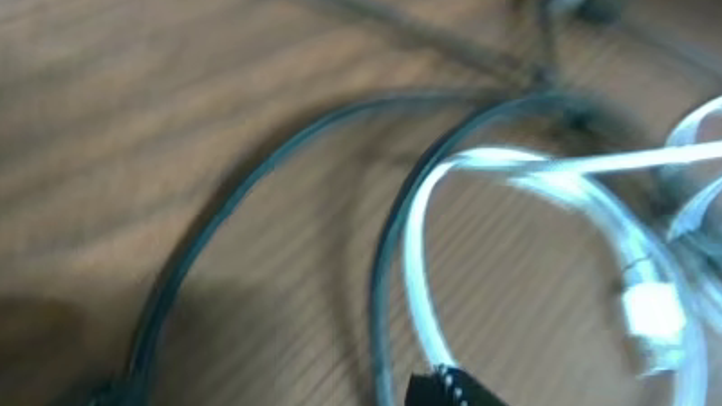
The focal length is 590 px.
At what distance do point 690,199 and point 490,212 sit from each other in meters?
0.096

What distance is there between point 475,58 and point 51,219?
0.529 feet

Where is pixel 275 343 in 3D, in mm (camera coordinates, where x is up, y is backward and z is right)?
(-35, -145, -22)

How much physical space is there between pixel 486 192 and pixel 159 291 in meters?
0.111

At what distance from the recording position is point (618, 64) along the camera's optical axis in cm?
26.6

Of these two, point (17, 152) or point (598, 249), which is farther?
point (598, 249)

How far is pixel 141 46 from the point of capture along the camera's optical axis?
16.7cm

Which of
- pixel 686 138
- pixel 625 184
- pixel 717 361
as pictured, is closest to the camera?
pixel 717 361

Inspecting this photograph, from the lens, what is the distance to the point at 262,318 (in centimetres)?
14.7

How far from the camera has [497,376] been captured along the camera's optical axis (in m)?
0.170

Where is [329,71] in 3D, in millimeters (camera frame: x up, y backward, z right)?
(43, -194, -11)

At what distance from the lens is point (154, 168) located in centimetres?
15.1

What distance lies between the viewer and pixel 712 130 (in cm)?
27.2

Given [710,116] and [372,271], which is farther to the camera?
[710,116]

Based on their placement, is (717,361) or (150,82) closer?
(150,82)

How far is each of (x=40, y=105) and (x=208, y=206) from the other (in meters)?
0.052

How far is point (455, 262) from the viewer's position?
18.1 centimetres

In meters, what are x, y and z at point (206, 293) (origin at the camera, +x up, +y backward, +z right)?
(-0.023, -0.143, -0.039)

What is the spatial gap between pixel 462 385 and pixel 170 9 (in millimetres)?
145

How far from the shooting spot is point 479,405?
0.082 m

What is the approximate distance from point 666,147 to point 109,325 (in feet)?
0.732

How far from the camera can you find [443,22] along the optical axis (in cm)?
22.9

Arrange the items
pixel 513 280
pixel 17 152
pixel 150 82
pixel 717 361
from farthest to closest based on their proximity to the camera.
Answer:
pixel 717 361 → pixel 513 280 → pixel 150 82 → pixel 17 152
